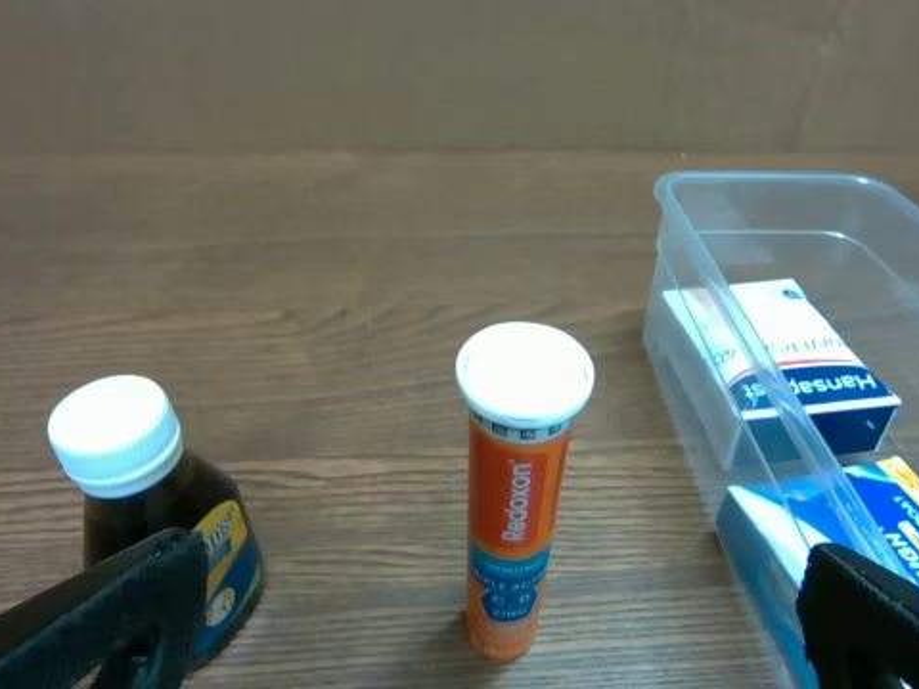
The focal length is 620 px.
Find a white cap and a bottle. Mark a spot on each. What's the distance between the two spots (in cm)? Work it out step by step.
White cap: at (113, 427), depth ≈ 16.5 cm
Bottle: at (152, 487), depth ≈ 17.5 cm
Gap in the image plane ≈ 1.9 cm
Depth gap = 17.5 - 16.5 = 1.0 cm
Total distance = √(gap in the image plane² + depth gap²) = √(1.9² + 1.0²) = 2.1 cm
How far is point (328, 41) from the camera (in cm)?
52.4
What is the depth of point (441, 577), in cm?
25.3
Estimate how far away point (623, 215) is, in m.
0.501
